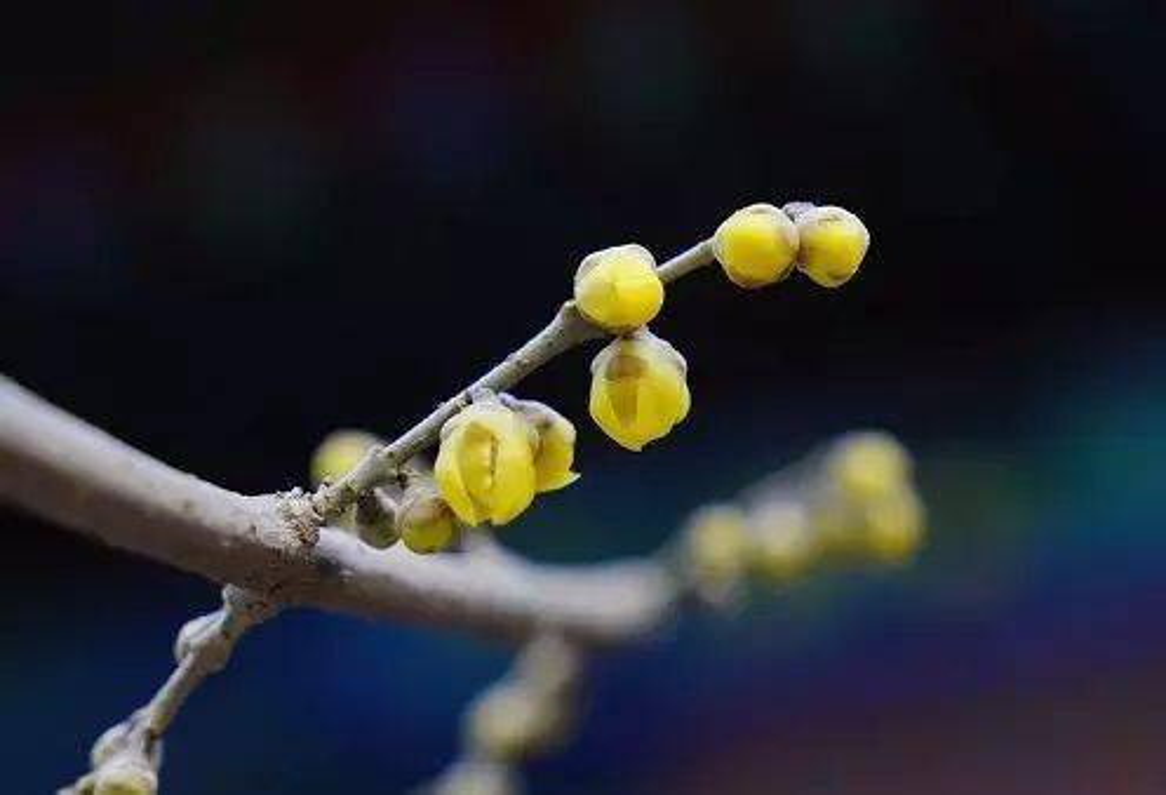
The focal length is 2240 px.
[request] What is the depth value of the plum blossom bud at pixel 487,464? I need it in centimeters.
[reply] approximately 21.4 cm
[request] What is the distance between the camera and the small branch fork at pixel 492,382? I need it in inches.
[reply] approximately 8.6 in
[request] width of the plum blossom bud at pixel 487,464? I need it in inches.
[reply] approximately 0.4 in
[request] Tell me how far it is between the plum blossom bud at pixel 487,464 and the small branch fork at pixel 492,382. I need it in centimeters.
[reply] approximately 0.9 cm
